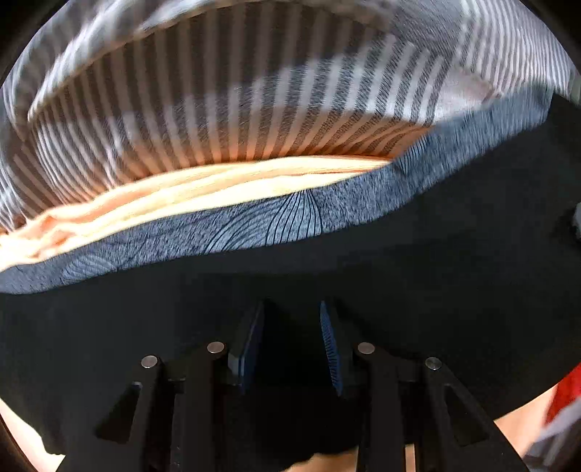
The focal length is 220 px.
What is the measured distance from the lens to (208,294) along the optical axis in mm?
132

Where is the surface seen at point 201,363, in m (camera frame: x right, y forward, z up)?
(-0.029, 0.062, -0.038)

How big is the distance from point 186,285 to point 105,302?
7.9cm

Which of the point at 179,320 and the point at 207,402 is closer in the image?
the point at 207,402

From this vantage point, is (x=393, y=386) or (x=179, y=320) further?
(x=179, y=320)

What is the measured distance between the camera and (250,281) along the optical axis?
5.31 inches

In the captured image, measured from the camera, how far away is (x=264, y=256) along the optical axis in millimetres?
140

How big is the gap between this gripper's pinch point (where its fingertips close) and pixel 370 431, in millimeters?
94

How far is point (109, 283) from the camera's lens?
12.6cm

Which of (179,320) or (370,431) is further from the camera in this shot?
(179,320)

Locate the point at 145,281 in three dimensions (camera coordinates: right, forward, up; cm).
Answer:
(-10.1, 13.1, -2.4)

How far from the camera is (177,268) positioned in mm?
135

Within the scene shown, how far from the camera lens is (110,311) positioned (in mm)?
125

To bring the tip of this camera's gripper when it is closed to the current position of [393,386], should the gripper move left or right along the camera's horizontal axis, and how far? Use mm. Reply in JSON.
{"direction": "right", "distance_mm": 30}

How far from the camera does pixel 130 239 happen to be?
13.3 centimetres

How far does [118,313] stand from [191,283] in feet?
0.229

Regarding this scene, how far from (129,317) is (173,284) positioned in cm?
4.7

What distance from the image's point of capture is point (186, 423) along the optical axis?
1.55 inches

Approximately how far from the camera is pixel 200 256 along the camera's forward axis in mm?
137

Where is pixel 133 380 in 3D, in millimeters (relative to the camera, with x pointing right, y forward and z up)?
(-49, 48, -41)

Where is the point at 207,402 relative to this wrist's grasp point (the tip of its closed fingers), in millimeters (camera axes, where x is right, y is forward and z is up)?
(-23, -82, -8)

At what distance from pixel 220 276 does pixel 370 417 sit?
0.116 m
